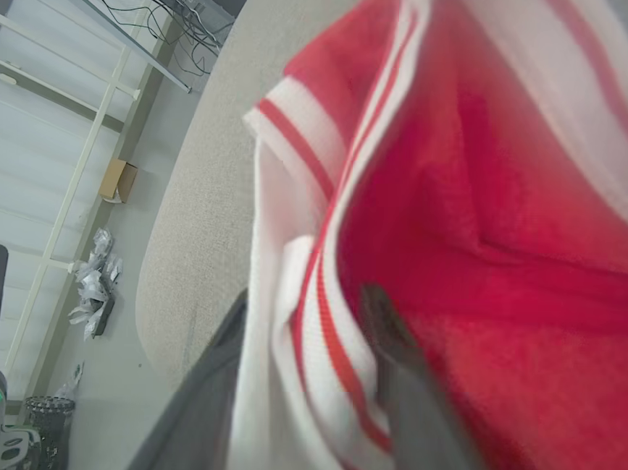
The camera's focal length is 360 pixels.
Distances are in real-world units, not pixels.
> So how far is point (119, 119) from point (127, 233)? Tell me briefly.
~60cm
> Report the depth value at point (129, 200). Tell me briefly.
I'd estimate 154cm.
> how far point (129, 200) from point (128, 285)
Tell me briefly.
About 43cm apart.
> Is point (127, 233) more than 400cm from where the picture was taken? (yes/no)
no
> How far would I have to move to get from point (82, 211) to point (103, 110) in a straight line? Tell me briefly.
48cm or so.
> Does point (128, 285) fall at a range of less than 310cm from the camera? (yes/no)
yes
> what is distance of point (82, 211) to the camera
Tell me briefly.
Around 164cm.
